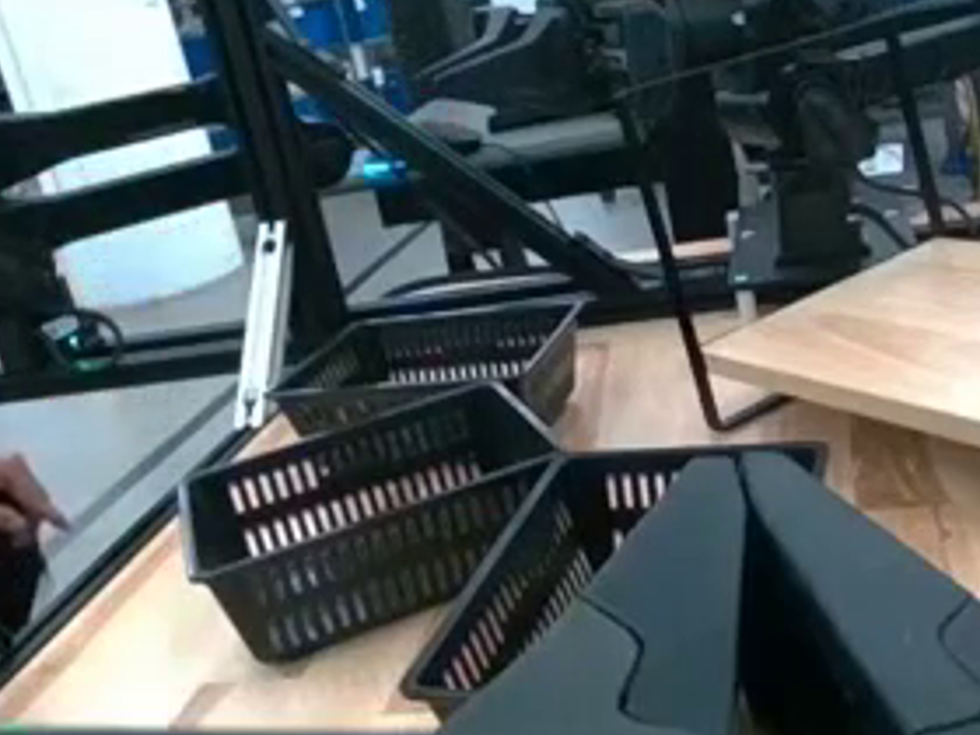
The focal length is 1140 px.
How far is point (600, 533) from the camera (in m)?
0.478
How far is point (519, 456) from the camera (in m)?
0.545
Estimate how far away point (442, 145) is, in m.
0.763
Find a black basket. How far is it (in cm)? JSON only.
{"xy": [292, 565], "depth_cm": 46.8}
